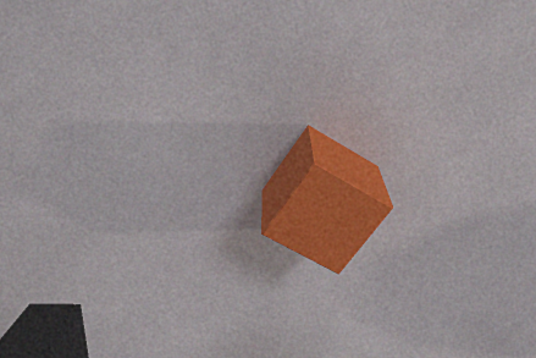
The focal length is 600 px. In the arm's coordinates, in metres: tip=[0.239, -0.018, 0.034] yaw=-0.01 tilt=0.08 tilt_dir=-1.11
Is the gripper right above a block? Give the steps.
Block: pixel (324, 200)
Spot straight below the gripper: (316, 193)
Gap right in the image ~ 0.002 m
Gap up in the image ~ -0.003 m
Image right, in the arm's axes = (cos(yaw), sin(yaw)) = (cos(-0.01), sin(-0.01)) = (1.000, -0.010)
Image up, in the arm's axes = (-sin(yaw), cos(yaw)) = (0.010, 1.000)
Move = gap right * image right + gap up * image up = 0.002 * (1.000, -0.010) + (-0.003) * (0.010, 1.000) = (0.002, -0.003) m
Target = tip + move = (0.239, -0.018) + (0.002, -0.003) = (0.241, -0.021) m
Length of the move = sqrt(0.002**2 + (-0.003)**2) = 0.004 m
Lined up (within 0.02 m)? 0.004 < 0.02, so yes
